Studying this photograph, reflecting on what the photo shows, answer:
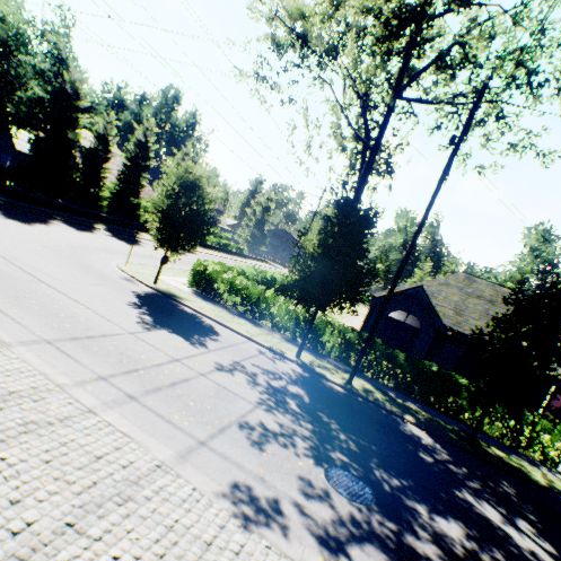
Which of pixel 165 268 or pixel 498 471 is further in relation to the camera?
pixel 165 268

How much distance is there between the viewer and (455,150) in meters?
13.6

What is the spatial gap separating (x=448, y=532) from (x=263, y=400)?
5.09 metres

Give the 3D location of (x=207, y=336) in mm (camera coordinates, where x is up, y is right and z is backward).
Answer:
(-2150, -2774, -13390)

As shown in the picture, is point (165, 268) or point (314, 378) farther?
point (165, 268)

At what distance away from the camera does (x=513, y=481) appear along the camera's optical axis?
38.1 ft

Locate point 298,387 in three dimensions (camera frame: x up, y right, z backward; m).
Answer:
(-3.65, 0.59, -12.04)

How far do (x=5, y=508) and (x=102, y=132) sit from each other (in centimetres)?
3445

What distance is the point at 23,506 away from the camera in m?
4.15

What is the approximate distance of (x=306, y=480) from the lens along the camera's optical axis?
7066 mm

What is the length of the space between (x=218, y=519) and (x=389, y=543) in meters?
3.25

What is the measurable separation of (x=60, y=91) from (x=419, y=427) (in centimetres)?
3243

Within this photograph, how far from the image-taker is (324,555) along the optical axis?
17.6 ft

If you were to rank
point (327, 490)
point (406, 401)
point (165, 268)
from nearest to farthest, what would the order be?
point (327, 490) → point (406, 401) → point (165, 268)

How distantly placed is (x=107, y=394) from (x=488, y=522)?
915cm

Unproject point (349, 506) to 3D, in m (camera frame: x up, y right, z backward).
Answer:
(-4.37, 1.32, -6.81)

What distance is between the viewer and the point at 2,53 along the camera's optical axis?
82.3 ft

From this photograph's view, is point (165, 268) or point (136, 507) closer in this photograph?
point (136, 507)

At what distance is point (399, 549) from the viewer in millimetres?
6186

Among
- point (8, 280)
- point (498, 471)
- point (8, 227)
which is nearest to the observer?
point (8, 280)

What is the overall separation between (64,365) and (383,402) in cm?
1108

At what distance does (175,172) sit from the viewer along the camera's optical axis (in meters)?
16.8

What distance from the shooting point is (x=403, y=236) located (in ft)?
263
